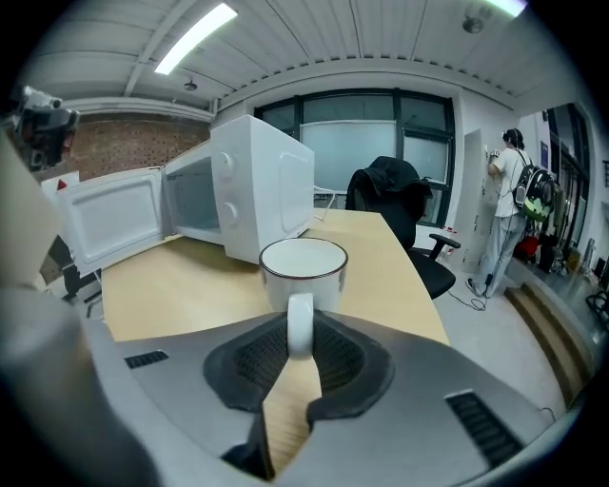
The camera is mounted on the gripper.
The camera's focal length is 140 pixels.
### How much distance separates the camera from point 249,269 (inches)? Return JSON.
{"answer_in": 10.1}

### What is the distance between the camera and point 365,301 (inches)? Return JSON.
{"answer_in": 7.2}

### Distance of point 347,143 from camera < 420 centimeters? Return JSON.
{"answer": true}

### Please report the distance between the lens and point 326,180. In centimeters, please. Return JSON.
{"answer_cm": 225.5}

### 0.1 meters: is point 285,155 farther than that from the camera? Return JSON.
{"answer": true}

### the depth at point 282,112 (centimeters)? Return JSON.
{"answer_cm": 203.1}

